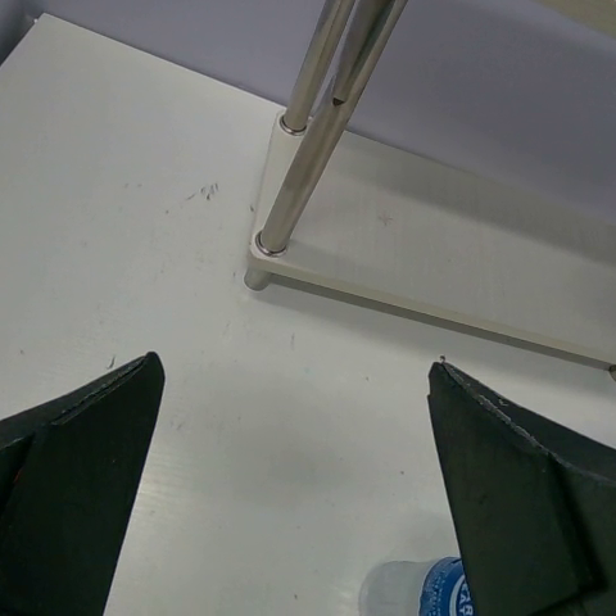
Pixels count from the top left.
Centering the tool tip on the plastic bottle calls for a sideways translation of 7 cm right.
